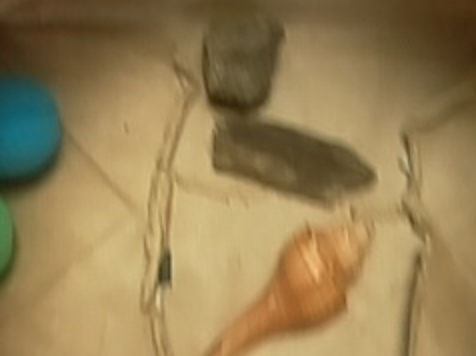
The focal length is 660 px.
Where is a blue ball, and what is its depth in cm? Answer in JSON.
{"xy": [7, 113], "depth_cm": 24.8}
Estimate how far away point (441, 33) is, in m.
0.281
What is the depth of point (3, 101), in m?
0.249
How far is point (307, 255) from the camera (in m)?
0.249
